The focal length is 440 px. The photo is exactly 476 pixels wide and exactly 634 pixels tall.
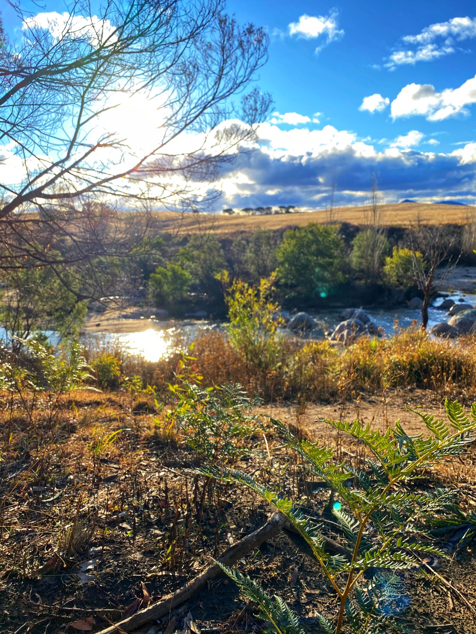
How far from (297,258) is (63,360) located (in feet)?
82.3

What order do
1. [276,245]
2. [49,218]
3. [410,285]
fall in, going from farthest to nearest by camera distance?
[276,245] → [410,285] → [49,218]

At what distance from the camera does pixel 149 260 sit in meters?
5.43

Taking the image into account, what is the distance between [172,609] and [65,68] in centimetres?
385

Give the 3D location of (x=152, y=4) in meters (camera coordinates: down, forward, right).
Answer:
(-2.71, 3.78, -0.75)

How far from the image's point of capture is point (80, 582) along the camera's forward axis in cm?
203

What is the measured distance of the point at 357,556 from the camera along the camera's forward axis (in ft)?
5.08

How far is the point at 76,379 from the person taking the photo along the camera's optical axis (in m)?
4.54

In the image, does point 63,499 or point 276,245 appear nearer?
point 63,499

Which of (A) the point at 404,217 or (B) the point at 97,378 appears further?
(A) the point at 404,217

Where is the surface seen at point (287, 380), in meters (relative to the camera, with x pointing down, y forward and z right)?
(0.90, 6.18, 0.70)

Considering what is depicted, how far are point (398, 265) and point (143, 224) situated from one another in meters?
23.6

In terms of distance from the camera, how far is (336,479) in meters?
1.41

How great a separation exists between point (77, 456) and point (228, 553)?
164 centimetres

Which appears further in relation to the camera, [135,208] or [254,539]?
[135,208]

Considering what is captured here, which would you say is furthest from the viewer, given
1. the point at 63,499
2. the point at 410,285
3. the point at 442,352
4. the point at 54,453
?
the point at 410,285

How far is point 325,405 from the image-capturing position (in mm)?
5598

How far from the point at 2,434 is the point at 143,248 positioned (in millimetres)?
2263

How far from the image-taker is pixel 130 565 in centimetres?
216

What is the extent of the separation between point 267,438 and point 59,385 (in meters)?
2.07

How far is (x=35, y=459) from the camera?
3057 millimetres

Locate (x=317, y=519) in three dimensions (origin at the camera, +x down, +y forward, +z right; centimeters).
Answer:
(117, 253, 46)

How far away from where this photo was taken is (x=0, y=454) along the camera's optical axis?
287 cm
